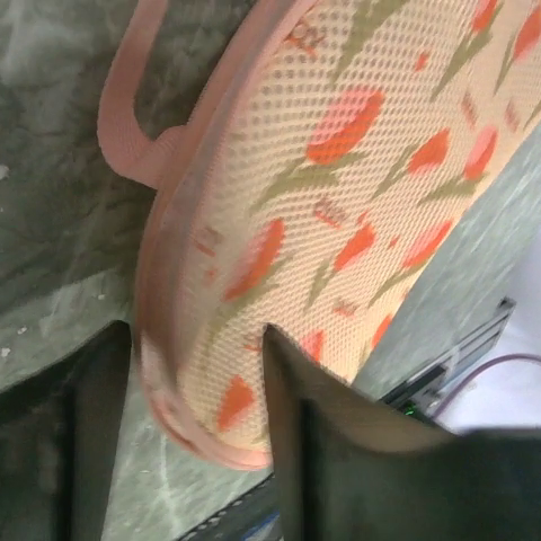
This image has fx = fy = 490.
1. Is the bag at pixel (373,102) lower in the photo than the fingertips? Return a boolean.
False.
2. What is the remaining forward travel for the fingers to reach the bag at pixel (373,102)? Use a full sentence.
Moving straight along its axis, the tool tip reaches the level of the bag at pixel (373,102) after 66 mm.
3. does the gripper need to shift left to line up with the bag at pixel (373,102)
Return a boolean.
false
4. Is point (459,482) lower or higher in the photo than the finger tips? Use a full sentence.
In the photo, point (459,482) appears lower than the finger tips.
